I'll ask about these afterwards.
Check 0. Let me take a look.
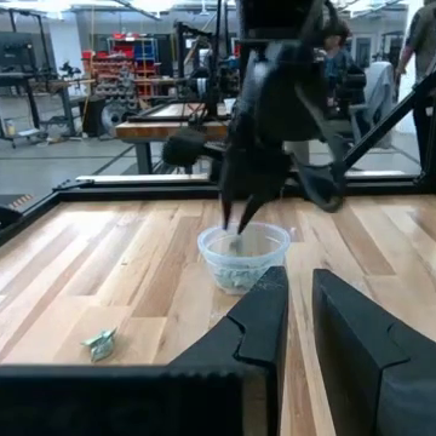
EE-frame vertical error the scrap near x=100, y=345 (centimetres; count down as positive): 17.7
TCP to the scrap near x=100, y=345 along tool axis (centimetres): 20.5
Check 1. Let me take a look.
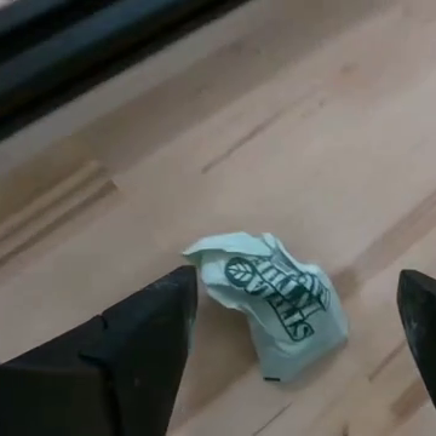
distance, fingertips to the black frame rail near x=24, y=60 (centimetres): 9.7
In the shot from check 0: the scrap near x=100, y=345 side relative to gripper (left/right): left
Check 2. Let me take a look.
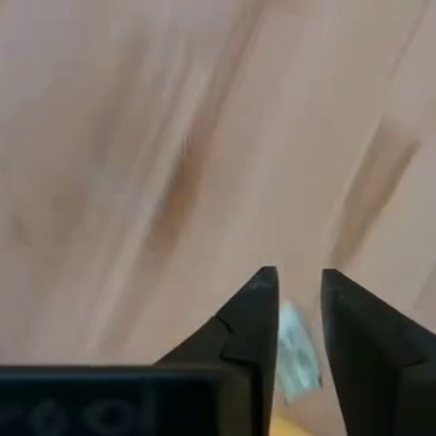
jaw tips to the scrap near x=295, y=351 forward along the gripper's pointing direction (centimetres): 9.1
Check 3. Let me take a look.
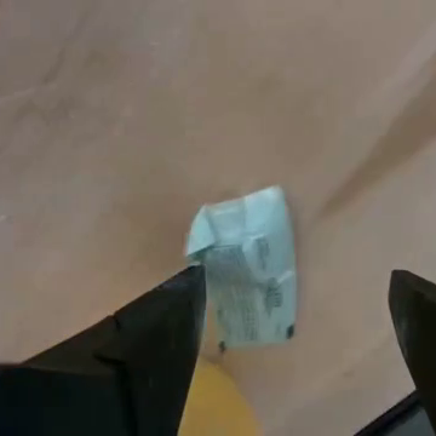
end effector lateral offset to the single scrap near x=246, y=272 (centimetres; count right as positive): -1.7
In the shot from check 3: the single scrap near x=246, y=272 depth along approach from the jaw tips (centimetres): 0.9
